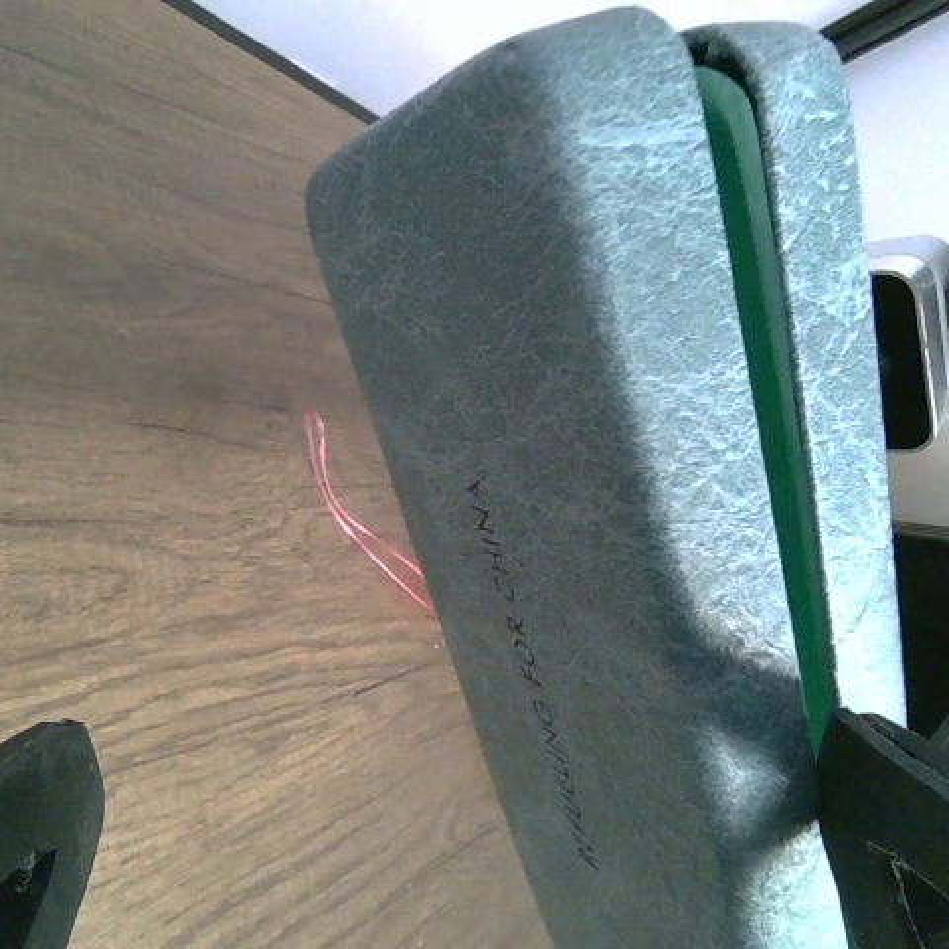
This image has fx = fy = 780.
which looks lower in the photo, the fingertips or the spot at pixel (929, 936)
The spot at pixel (929, 936)
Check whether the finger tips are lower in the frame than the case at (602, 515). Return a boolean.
True
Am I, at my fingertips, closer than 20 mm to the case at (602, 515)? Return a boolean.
False
